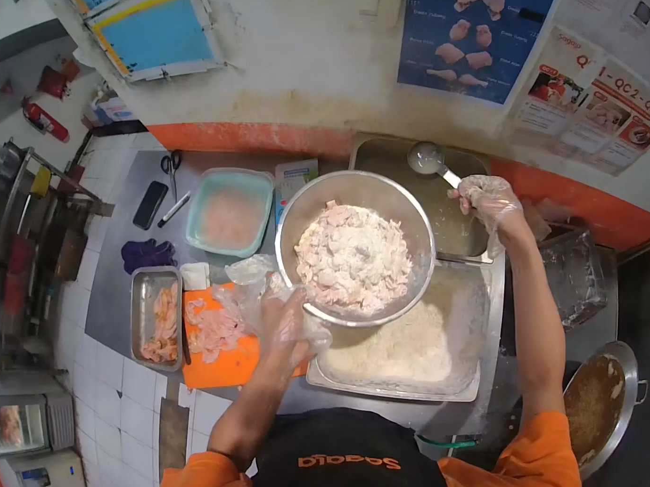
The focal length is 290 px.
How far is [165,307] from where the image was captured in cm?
63.2

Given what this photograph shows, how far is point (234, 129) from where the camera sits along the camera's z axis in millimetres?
680

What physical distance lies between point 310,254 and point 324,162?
35.9 cm

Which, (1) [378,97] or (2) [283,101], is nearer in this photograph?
(1) [378,97]

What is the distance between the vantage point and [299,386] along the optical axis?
63.6 centimetres

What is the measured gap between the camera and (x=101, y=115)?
1788mm

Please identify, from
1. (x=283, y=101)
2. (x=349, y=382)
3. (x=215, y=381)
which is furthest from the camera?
(x=215, y=381)

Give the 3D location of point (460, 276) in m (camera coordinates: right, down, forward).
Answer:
(0.269, 0.066, 0.528)

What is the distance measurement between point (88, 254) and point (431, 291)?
8.478 feet

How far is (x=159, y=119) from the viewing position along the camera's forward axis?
644mm

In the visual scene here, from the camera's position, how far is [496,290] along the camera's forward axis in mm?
641

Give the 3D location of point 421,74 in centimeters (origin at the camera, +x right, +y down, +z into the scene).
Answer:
(16.6, -29.4, 42.0)

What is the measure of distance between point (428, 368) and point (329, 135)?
23.11 inches

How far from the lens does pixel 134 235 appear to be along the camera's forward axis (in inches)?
28.81

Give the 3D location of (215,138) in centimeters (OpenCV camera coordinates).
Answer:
(-30.3, -28.8, 71.6)

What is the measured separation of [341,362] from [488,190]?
45.4 cm

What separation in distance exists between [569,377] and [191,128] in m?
1.228

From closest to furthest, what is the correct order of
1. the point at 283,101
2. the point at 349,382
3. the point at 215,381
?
the point at 349,382
the point at 283,101
the point at 215,381

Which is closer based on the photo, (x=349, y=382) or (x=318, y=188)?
(x=349, y=382)

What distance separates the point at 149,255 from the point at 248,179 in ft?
1.157

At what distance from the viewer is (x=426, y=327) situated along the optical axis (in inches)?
24.27

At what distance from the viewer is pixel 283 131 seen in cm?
66.6
